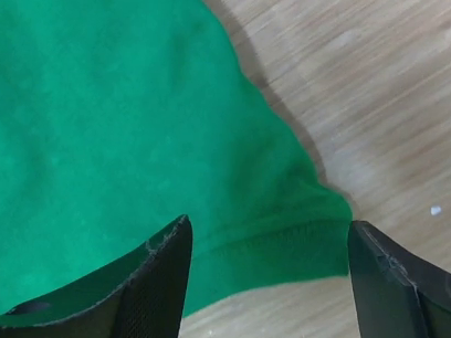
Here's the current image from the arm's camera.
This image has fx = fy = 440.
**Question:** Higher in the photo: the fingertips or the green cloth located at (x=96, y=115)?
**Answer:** the green cloth located at (x=96, y=115)

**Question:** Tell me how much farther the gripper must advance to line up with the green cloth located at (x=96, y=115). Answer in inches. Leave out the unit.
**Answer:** 2.1

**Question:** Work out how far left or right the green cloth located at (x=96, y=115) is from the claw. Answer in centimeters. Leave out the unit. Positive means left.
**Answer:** 7.3

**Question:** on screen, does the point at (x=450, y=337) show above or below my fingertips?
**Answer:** below

